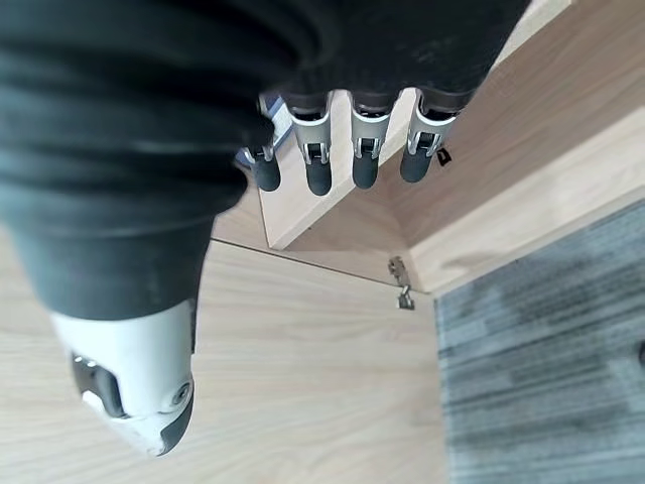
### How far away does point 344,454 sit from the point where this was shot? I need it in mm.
367 mm

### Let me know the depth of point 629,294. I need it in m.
0.458 m

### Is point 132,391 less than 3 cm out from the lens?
No

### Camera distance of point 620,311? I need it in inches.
18.2 in

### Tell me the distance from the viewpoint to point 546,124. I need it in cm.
50.7 cm

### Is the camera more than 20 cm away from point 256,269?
Yes

